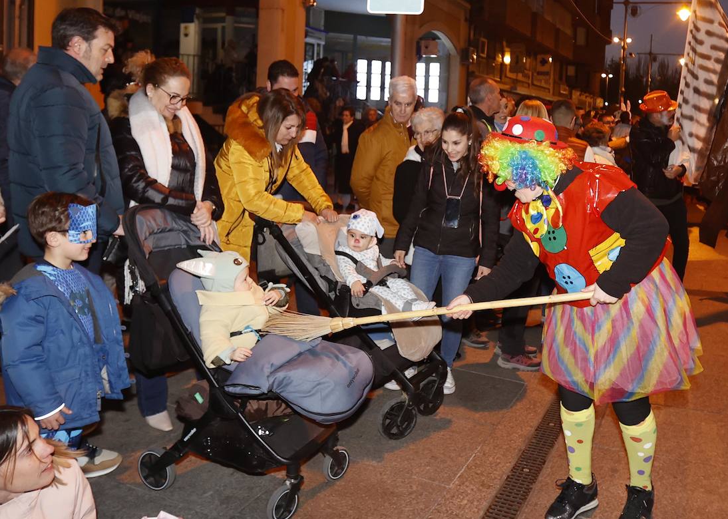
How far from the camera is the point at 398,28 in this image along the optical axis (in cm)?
1059

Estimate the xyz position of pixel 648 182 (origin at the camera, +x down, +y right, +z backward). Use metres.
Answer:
(-0.71, 2.64, -7.28)

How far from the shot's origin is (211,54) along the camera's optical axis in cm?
2210

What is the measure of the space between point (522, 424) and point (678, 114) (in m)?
3.81

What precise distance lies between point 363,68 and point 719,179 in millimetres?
22850

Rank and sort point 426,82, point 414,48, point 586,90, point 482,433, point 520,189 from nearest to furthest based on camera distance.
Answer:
point 520,189 < point 482,433 < point 414,48 < point 426,82 < point 586,90

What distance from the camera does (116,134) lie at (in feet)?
15.6

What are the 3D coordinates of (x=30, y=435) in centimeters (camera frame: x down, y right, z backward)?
(53, -100, -239)

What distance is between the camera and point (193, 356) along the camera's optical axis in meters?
3.69

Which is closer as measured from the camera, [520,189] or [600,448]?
[520,189]

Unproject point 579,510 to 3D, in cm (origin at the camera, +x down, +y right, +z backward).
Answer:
(120, 103, -375)

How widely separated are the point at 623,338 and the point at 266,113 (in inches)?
103

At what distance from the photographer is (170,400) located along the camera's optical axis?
16.7 feet

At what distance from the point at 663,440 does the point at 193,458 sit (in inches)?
107

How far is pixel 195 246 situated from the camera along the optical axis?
4.32 metres

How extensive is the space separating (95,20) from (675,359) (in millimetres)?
3389

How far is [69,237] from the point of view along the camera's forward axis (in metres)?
3.61

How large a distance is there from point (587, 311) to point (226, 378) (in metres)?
1.68

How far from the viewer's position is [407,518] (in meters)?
3.70

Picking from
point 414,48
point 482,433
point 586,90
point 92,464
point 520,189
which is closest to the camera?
point 520,189

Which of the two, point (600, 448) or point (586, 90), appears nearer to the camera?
point (600, 448)

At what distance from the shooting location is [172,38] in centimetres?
2217

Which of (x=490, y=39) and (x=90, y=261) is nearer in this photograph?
(x=90, y=261)
